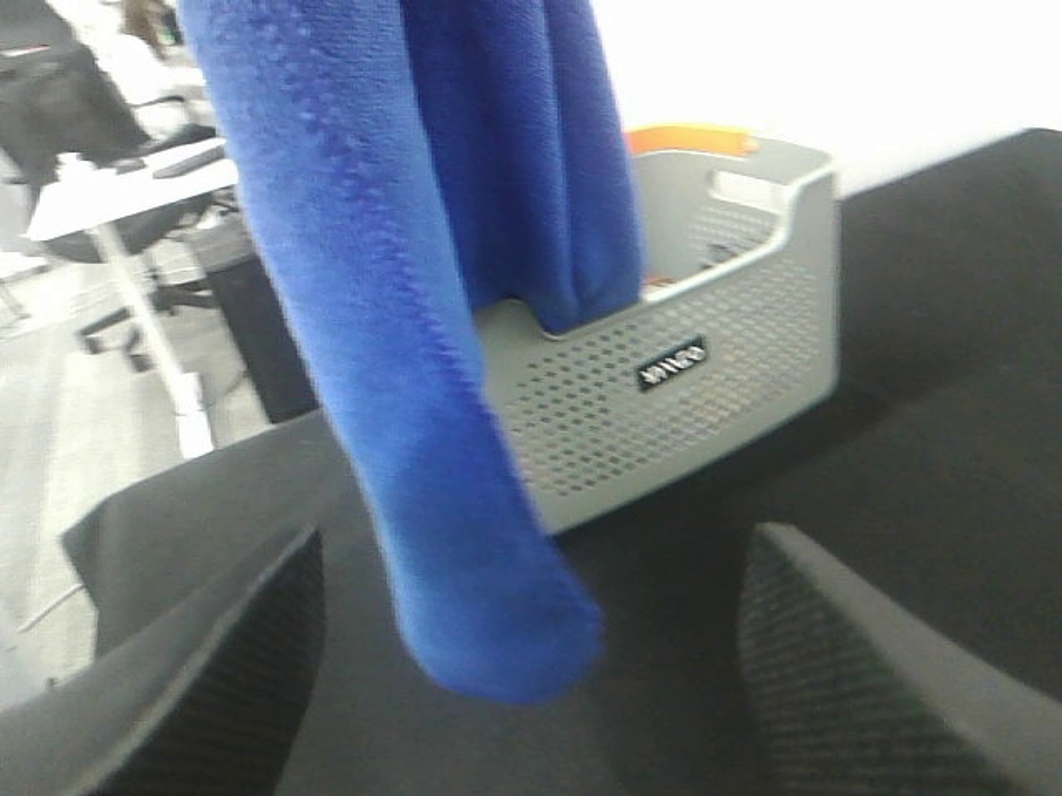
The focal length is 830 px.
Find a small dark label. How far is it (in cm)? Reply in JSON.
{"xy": [672, 365], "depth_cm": 49.4}
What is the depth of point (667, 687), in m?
0.401
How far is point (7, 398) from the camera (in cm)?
242.3
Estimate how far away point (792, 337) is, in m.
0.527
